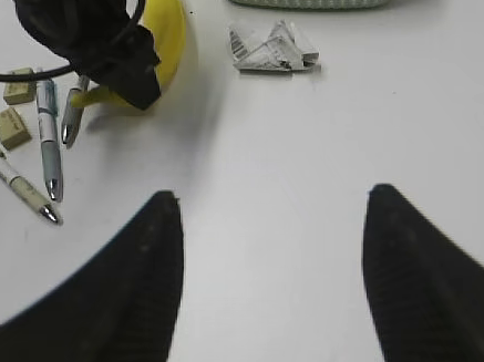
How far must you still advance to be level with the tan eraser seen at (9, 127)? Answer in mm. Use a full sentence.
The along-axis distance from the fingertips to the tan eraser seen at (9, 127) works out to 304 mm.

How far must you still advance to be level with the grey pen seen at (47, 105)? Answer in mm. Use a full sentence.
The along-axis distance from the fingertips to the grey pen seen at (47, 105) works out to 323 mm.

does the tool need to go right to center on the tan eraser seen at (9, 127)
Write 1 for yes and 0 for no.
0

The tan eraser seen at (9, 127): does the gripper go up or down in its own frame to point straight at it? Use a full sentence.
In the tool frame, pointing straight at the tan eraser seen at (9, 127) requires the gripper to move down.

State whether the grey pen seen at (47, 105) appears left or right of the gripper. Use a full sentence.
To reach the grey pen seen at (47, 105), the hand has to go left.

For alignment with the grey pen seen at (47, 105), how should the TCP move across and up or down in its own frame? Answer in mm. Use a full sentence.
To center the grey pen seen at (47, 105) on the tool axis, the gripper moves 184 mm left and 110 mm down.

